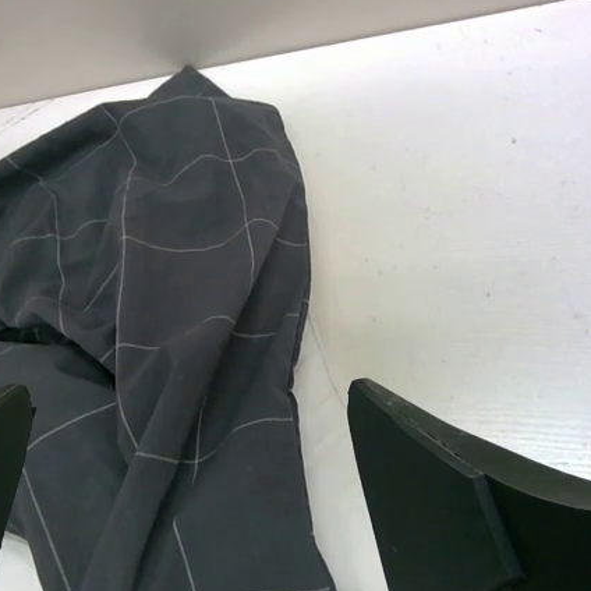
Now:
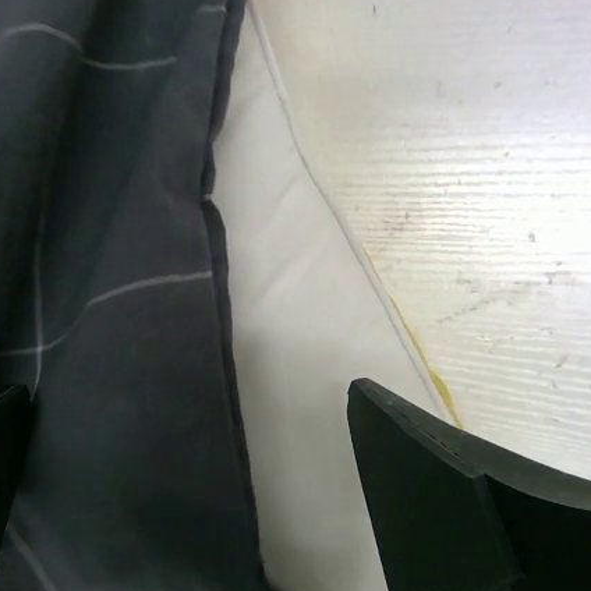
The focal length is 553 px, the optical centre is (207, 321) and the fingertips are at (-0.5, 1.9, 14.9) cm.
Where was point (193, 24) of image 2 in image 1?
[283, 320]
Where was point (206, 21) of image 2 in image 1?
[290, 319]
